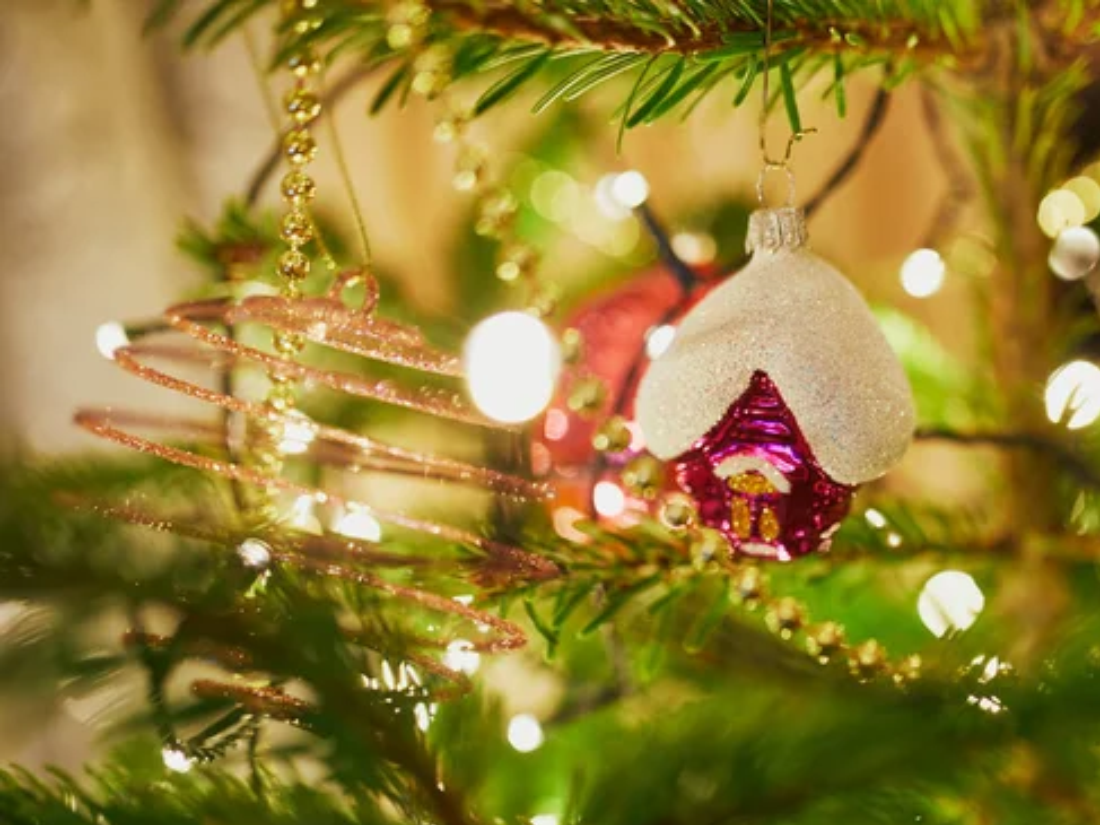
Operator: How much jaw opening does the glass house ornament near (775,398) require?
Robot: ~2.3 inches.
